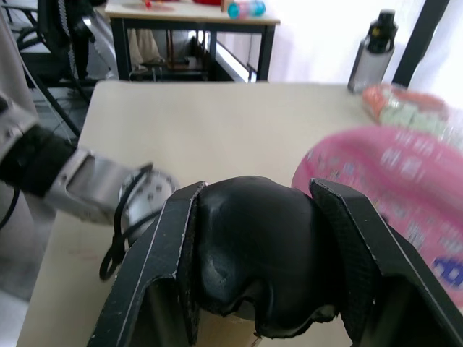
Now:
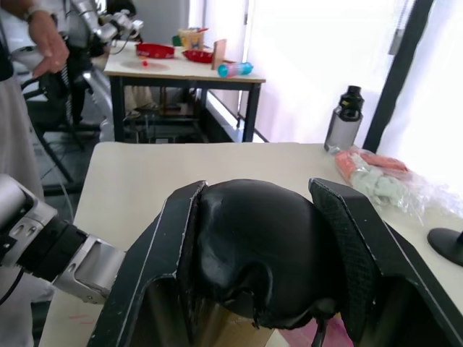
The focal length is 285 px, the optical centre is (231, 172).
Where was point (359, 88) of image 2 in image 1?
[392, 15]
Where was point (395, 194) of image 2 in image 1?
[434, 130]
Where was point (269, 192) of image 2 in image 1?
on the gripper
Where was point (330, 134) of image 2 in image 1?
[356, 71]
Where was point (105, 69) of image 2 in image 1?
[106, 10]
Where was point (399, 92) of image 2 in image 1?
[440, 19]
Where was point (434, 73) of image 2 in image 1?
out of view
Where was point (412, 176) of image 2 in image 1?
[453, 111]
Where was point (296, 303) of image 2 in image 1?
on the gripper
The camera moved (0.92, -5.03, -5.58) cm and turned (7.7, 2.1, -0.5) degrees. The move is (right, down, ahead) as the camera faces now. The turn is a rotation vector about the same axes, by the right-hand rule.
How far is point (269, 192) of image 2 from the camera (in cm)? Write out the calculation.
Match in image 1: it moves with the camera, so can't triangulate
Estimated depth ≈ 8.1 cm
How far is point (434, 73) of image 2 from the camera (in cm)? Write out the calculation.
Match in image 1: out of view, so can't triangulate
Estimated depth ≈ 79.3 cm
